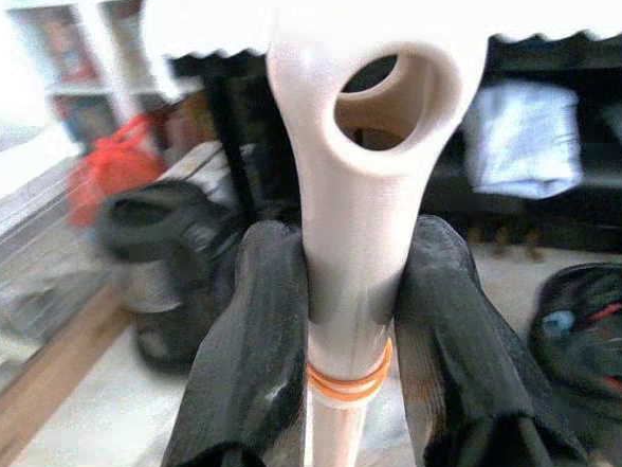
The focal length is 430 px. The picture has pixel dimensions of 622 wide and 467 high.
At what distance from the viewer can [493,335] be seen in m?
0.06

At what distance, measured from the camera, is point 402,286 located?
0.281 ft

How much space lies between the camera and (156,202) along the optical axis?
0.84 m

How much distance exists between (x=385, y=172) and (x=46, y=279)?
1.17 m

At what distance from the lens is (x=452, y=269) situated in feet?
0.25

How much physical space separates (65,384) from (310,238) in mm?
1050

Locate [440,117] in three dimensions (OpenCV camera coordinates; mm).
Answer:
(19, -17, 62)

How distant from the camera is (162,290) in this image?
32.60 inches

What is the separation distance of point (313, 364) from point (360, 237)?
5.0 cm

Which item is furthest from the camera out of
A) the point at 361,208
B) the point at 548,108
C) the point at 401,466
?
the point at 401,466

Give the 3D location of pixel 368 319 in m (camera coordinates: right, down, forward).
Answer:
(0.012, 0.018, 0.091)

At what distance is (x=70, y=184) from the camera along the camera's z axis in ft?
3.57

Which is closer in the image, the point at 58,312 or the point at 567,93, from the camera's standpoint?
the point at 567,93

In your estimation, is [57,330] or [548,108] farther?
[57,330]

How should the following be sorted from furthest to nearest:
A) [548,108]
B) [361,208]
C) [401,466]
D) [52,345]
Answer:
[52,345] > [401,466] > [548,108] > [361,208]

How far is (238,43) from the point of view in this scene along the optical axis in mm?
734

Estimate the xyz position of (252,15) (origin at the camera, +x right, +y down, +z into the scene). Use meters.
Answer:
(-0.097, -0.361, 0.703)

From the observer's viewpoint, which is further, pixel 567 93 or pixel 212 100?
pixel 212 100

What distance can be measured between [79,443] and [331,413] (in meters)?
0.96

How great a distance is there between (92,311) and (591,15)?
43.53 inches

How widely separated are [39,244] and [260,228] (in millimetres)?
1116

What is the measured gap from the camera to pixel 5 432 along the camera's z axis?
2.738 feet

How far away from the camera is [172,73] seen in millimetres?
814
